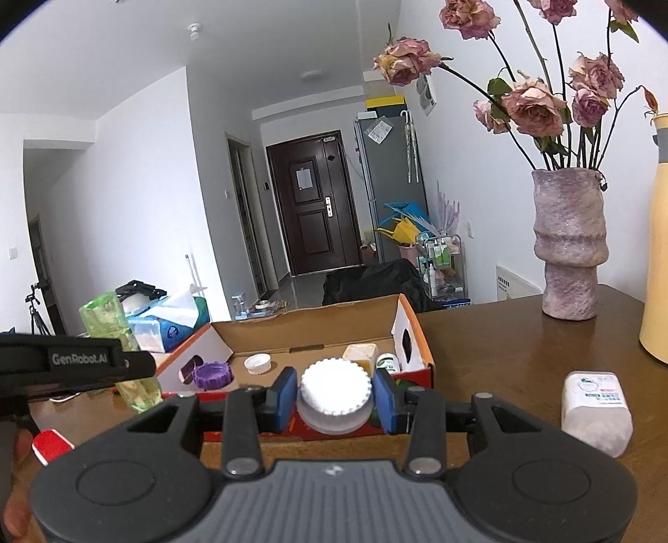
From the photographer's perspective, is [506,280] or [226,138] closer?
[506,280]

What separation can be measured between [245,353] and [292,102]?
4588mm

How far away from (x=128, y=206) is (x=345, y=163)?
314.9 cm

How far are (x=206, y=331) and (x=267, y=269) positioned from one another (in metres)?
3.688

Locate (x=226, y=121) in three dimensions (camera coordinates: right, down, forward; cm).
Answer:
(-132.5, -218.3, 315.3)

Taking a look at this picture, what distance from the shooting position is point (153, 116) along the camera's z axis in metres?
2.299

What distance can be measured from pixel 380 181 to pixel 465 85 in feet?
5.553

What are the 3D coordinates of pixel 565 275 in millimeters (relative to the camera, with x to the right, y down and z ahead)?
(369, -41, 399)

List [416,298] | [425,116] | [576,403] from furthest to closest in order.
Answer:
[425,116] → [416,298] → [576,403]

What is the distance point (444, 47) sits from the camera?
1.210 metres

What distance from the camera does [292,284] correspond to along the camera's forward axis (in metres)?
4.445

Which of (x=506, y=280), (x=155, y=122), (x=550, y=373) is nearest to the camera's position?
(x=550, y=373)

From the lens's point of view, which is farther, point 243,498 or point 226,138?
point 226,138

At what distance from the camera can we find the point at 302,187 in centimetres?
459.1

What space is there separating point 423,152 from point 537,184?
244.8 cm

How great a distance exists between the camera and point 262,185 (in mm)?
4234

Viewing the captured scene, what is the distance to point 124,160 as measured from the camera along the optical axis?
8.000ft

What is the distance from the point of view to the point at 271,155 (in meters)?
4.457

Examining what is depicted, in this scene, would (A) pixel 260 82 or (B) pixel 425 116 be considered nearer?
(B) pixel 425 116

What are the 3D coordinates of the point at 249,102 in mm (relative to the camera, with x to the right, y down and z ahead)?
(-1236, -2853, 3675)

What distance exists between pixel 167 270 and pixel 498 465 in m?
3.217

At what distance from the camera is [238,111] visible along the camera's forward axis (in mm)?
3534

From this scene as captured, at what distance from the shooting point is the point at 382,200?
2902 mm
